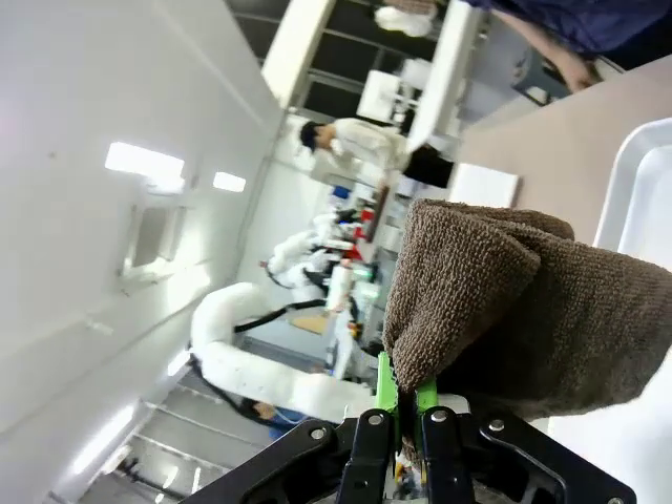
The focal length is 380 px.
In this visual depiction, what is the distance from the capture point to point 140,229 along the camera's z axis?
8.929 ft

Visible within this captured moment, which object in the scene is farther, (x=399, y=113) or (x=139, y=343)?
(x=399, y=113)

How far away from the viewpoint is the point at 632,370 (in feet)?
0.369

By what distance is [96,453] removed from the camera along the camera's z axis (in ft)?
8.472

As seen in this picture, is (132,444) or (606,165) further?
(132,444)

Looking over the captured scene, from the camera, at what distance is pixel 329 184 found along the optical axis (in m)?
5.910

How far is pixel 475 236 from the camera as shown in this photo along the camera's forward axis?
4.30 inches

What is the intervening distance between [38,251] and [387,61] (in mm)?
5530

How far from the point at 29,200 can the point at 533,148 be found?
209.7cm

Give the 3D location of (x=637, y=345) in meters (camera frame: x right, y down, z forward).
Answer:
(0.116, 0.031, 0.109)

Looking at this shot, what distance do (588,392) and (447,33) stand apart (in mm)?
2263

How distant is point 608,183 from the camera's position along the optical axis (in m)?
0.356

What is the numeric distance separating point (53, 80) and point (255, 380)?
5.731 feet

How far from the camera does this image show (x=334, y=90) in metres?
5.679

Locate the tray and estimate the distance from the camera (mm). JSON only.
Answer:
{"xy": [641, 179], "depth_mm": 297}

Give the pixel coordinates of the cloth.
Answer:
(515,315)

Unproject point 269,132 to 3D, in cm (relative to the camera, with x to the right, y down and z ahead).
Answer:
(-89.1, -191.0, 535.2)

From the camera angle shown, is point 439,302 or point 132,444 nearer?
point 439,302

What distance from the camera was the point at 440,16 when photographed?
4.278 metres
